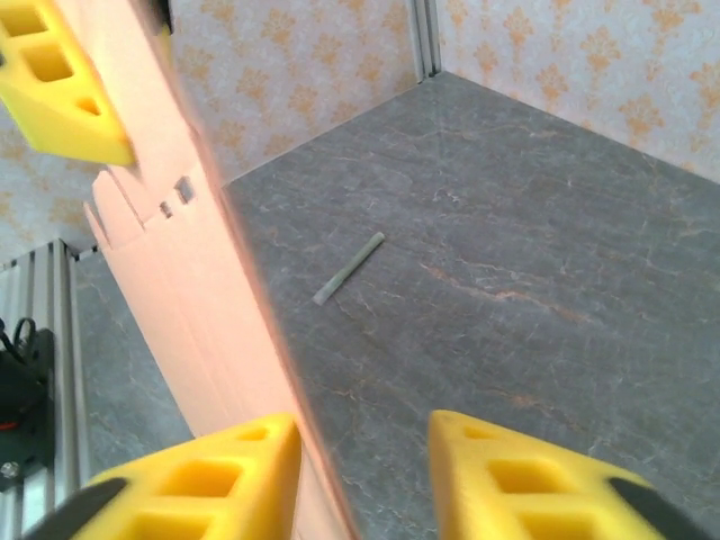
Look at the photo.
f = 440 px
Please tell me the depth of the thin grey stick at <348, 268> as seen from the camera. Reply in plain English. Somewhere near 517 millimeters.
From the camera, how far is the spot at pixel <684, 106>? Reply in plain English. It's 480 millimeters away.
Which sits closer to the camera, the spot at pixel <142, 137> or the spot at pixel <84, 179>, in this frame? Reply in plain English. I'd say the spot at pixel <142, 137>.
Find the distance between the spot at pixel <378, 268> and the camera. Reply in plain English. The camera is 510 millimeters from the spot at pixel <378, 268>.
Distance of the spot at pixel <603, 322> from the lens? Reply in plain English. Roughly 402 millimeters from the viewpoint.
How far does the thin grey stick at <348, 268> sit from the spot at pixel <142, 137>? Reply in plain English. About 400 millimeters.
